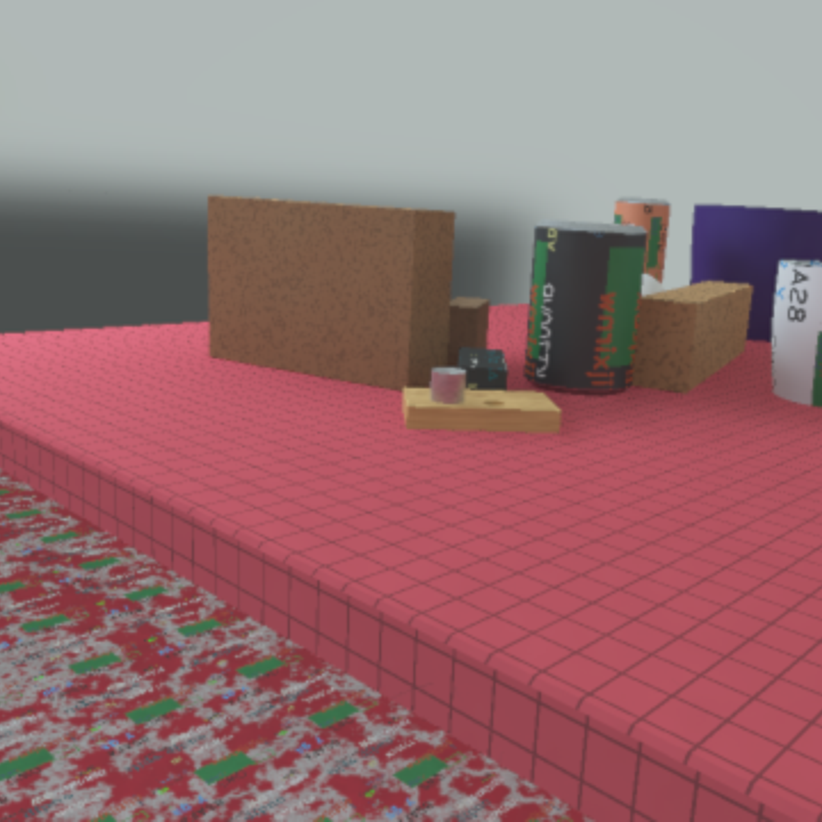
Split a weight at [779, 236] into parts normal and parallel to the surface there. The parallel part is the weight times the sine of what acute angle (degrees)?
87
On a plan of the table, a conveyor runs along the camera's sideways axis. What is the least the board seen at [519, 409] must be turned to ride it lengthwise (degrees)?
3
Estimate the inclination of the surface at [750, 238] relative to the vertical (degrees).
3
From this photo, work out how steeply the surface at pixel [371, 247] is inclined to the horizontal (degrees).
90
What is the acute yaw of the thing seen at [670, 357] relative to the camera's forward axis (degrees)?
29
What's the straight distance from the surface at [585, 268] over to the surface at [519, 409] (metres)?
0.132
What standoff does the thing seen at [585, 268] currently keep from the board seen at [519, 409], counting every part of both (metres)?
0.059
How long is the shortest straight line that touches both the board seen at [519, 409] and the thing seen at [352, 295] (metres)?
0.043
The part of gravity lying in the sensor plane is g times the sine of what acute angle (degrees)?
77
